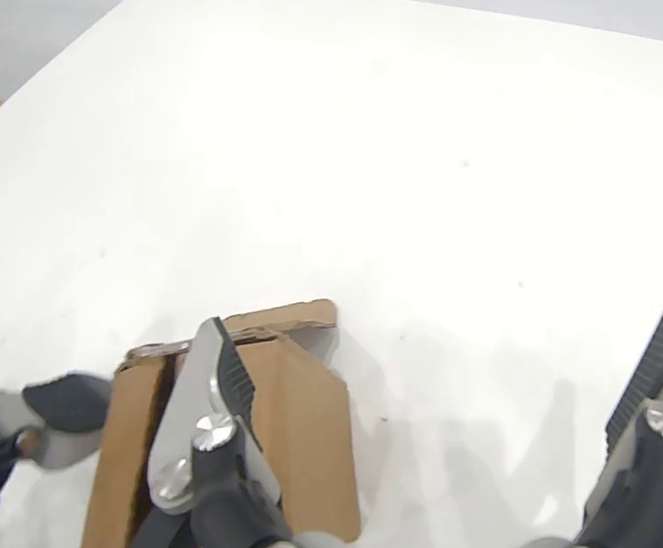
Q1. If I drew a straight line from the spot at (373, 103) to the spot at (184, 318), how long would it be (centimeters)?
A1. 22.2

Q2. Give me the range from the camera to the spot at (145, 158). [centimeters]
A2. 40.3

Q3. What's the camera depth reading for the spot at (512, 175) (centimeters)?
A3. 27.7

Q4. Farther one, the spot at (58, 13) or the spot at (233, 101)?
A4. spot at (58, 13)

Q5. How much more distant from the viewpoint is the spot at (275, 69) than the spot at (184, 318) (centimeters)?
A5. 12.0

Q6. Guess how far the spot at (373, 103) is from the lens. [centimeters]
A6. 35.5

